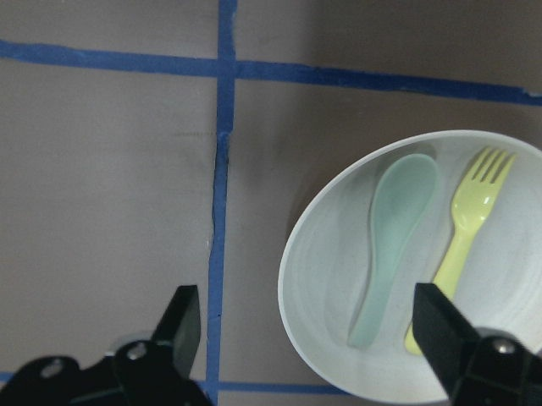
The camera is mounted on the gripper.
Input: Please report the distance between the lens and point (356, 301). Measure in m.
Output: 0.282 m
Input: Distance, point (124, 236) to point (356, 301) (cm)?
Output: 16.5 cm
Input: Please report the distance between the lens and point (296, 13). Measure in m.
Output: 0.213 m
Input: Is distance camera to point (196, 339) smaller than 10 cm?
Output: no
